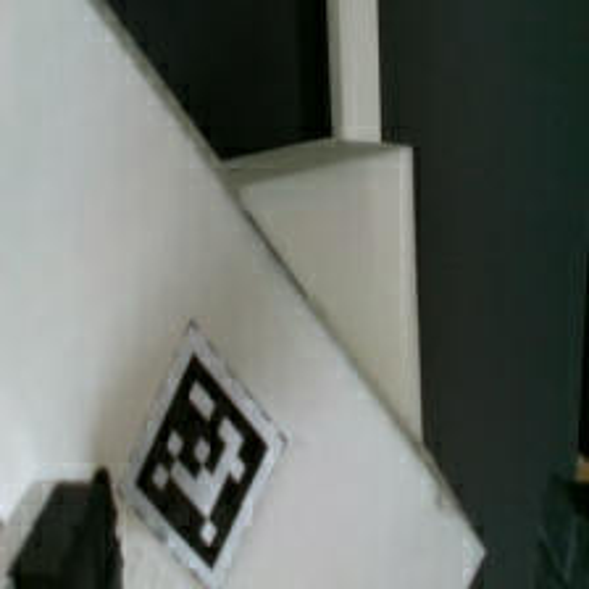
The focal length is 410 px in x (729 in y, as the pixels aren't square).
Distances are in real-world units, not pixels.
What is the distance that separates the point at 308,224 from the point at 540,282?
0.722 feet

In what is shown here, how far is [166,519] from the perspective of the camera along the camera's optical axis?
0.281ft

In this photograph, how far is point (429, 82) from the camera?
0.811 ft

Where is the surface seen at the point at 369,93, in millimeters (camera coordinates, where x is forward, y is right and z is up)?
(213, 36, 57)

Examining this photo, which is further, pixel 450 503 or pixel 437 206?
pixel 437 206

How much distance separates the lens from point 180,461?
0.085 metres

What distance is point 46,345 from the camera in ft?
0.260

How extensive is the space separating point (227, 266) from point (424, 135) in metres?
0.197

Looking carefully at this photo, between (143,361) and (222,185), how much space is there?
0.025m

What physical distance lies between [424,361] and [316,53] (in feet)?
0.415

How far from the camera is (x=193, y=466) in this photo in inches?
3.35

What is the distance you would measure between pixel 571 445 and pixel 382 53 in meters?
0.200

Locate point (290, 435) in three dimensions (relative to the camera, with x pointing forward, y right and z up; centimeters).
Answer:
(8.7, -0.2, -1.7)

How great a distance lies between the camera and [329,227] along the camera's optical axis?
113 millimetres

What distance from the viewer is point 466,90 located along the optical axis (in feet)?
0.821

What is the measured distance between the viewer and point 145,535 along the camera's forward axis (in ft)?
0.280

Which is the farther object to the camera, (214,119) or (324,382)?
(214,119)

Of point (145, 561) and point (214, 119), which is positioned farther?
point (214, 119)

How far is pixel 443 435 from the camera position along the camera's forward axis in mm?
272

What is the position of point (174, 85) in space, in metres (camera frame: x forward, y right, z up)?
(0.231, -0.069, 0.064)

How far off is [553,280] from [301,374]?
0.249m
